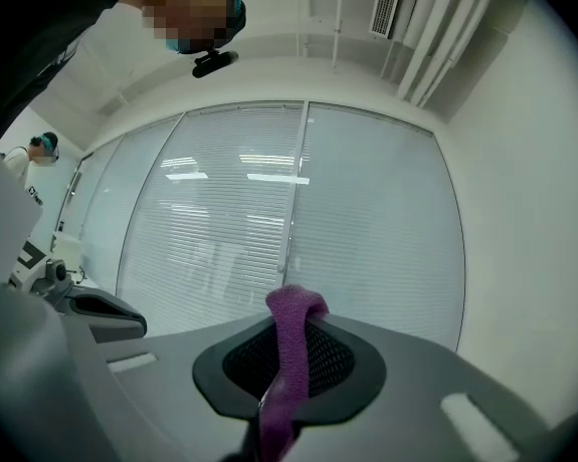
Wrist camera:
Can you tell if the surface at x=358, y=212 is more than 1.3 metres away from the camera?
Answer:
No.
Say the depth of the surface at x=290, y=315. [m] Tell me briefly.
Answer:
0.079 metres from the camera.
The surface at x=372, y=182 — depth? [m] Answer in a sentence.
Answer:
It's 0.714 metres away.
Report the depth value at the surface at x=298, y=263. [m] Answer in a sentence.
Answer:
The depth is 0.641 metres.
